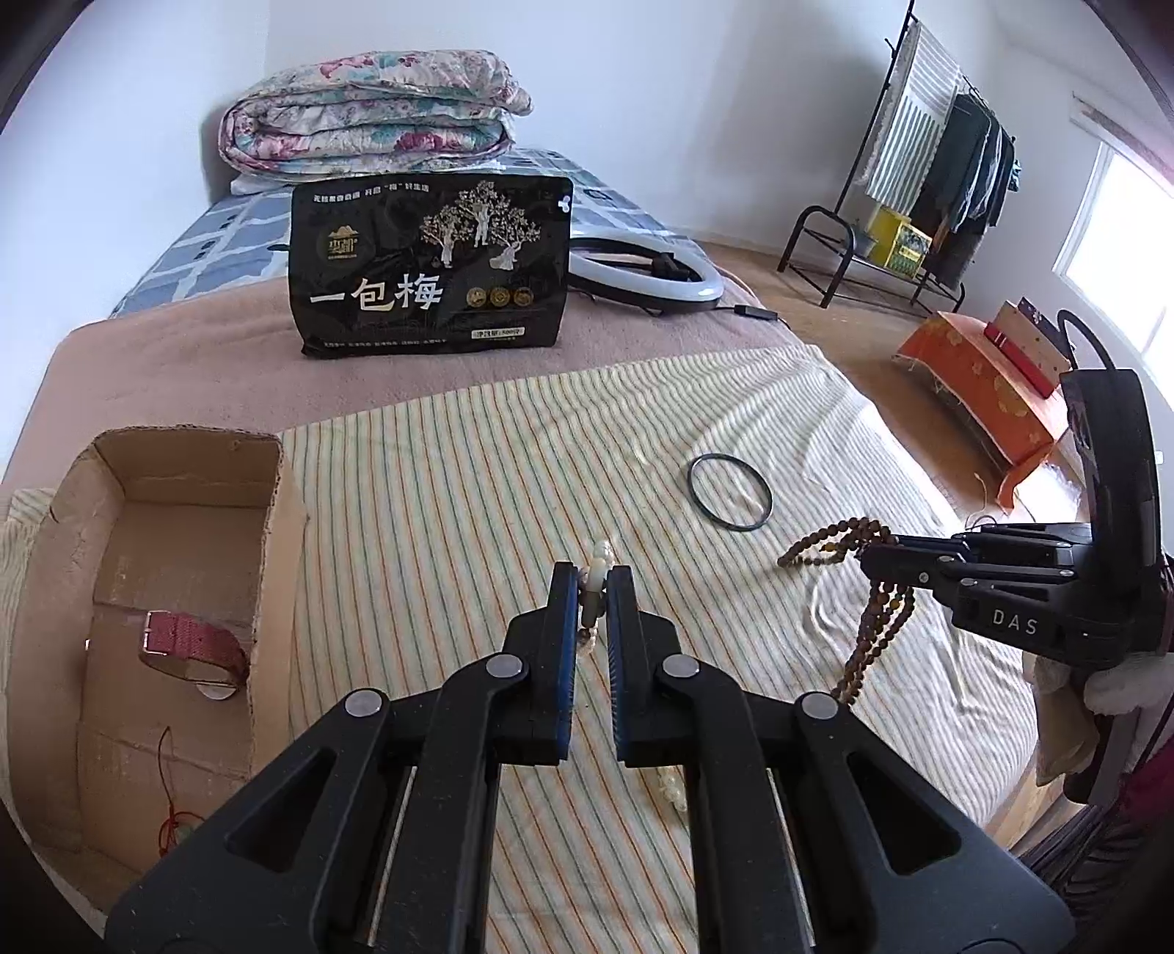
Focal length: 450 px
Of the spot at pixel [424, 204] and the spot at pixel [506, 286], the spot at pixel [506, 286] is lower.
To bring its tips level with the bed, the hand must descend 10.6 centimeters.
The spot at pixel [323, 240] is 9.6 centimeters above the bed.
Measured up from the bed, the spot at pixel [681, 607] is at 0.0 centimeters.
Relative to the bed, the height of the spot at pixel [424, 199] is 12.2 centimeters.
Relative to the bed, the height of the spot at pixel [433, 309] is 3.6 centimeters.
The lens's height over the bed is 22.4 centimeters.
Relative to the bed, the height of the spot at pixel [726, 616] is 0.0 centimeters.
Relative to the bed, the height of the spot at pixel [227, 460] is 4.4 centimeters.
